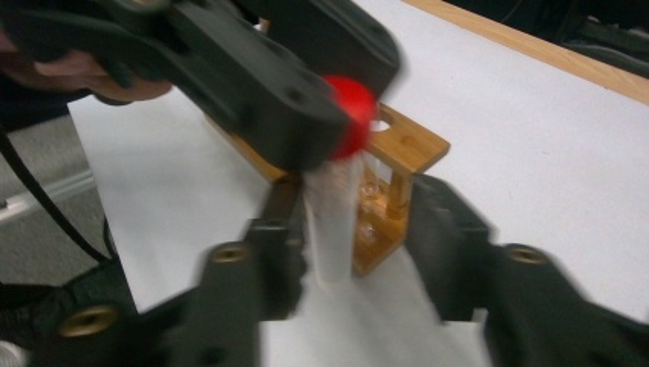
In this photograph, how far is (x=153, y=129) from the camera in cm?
34.6

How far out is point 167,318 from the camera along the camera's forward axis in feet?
0.216

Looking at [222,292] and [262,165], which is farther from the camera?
[262,165]

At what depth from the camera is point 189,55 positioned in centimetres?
7.3

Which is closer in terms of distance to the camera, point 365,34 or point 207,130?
point 365,34

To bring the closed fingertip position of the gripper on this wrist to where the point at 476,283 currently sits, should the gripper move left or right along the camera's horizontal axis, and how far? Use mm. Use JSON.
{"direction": "right", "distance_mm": 26}

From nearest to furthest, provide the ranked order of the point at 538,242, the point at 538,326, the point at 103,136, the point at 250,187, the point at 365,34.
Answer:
the point at 538,326 → the point at 365,34 → the point at 538,242 → the point at 250,187 → the point at 103,136

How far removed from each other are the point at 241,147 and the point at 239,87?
9.60 inches

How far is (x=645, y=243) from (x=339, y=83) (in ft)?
0.951

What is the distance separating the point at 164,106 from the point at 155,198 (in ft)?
0.446

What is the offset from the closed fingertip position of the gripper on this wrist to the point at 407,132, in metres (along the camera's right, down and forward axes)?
(0.042, -0.038, 0.091)

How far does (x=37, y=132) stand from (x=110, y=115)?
54.01 inches

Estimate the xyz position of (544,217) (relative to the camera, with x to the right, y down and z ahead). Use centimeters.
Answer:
(17.3, 2.7, 26.0)

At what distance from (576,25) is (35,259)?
2.354m

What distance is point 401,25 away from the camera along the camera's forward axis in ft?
1.607

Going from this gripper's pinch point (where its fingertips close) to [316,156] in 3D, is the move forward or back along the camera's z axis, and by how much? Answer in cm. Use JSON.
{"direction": "back", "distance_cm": 3.9}

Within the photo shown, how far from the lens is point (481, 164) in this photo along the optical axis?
0.301 metres

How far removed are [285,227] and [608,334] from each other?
0.061 m

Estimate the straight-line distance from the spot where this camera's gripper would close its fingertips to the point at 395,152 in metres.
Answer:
0.090

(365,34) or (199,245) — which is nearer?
(365,34)

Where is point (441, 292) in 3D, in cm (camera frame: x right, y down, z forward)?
(2.9, 2.7, 8.1)

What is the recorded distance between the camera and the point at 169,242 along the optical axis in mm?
255

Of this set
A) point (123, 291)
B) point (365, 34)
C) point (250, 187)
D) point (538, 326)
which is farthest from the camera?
point (123, 291)

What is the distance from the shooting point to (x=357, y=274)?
0.766 feet

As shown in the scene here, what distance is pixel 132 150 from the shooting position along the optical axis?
32.6 centimetres

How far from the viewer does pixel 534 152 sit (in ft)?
1.011

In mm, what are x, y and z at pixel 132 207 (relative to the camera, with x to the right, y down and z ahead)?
(-162, 20, 280)
